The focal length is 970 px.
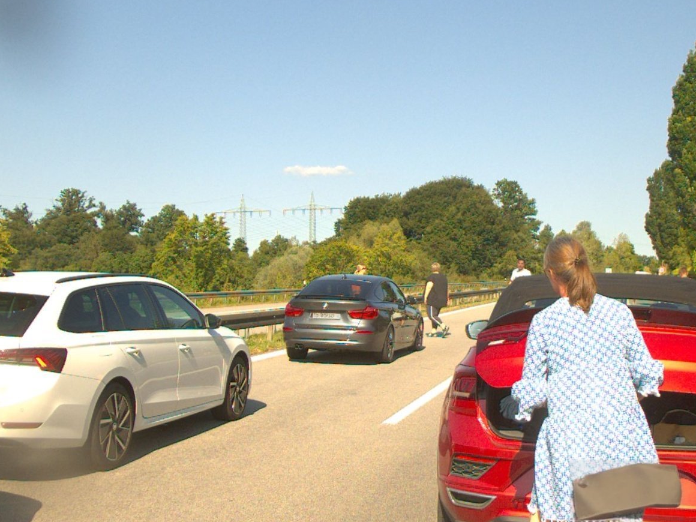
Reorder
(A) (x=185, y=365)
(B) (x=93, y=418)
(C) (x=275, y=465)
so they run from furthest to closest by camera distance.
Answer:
(A) (x=185, y=365) > (C) (x=275, y=465) > (B) (x=93, y=418)

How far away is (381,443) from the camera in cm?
878

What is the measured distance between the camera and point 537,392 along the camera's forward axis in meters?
4.01

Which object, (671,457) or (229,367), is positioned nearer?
(671,457)

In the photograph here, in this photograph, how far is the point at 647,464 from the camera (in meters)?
3.78

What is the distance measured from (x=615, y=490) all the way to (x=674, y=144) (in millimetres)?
59361

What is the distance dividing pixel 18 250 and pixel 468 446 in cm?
4308

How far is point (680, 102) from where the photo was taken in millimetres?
59591

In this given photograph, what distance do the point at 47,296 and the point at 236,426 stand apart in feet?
9.95

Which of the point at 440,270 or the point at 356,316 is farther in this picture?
the point at 440,270

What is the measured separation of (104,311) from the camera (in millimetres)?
7718

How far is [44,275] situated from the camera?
7.69 m

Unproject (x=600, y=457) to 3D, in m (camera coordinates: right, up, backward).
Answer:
(0.99, -0.74, -3.79)

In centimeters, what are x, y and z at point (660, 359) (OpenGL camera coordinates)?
(129, -38, -395)

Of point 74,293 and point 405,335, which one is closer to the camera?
point 74,293

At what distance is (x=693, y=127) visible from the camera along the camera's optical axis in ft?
192

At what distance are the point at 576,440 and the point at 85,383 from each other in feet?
14.0

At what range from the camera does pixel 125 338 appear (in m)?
7.71

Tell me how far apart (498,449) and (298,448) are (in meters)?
4.19

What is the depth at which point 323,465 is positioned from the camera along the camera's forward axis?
25.7 feet

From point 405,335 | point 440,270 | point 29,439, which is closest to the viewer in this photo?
point 29,439

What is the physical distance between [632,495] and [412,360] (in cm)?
1348

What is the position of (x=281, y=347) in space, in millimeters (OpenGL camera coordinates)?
(-1343, -1660, -19589)
